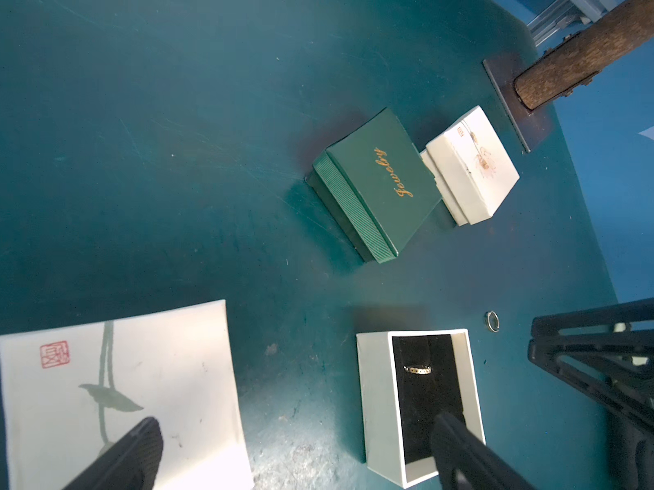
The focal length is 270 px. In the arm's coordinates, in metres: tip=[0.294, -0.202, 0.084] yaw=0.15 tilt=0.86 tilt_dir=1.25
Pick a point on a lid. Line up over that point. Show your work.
Lid: pixel (146, 360)
Spot straight below the gripper: (239, 385)
Offset right in the picture: about -0.049 m
Offset up in the picture: about 0.016 m
Picture right, in the arm's axes = (cos(yaw), sin(yaw)) = (cos(0.15), sin(0.15)) = (0.989, 0.149)
Picture up, in the arm's axes = (-sin(yaw), cos(yaw)) = (-0.149, 0.989)
Move = offset right * picture right + offset up * picture up = -0.049 * (0.989, 0.149) + 0.016 * (-0.149, 0.989) = (-0.051, 0.009) m
New position = tip + move = (0.294, -0.202) + (-0.051, 0.009) = (0.243, -0.193) m
Length of the move = sqrt((-0.051)^2 + 0.009^2) = 0.052 m
Lined up before moving (within 0.02 m)? 0.052 >= 0.02, so no
